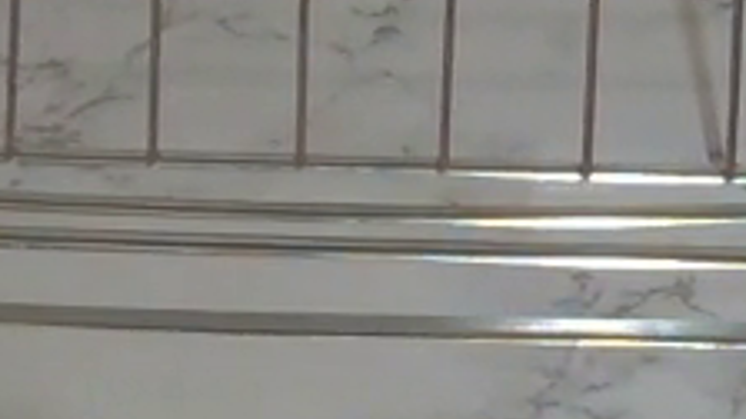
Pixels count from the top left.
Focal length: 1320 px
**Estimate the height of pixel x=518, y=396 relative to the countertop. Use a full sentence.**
Relative to the countertop, the height of pixel x=518, y=396 is 0.0 inches.

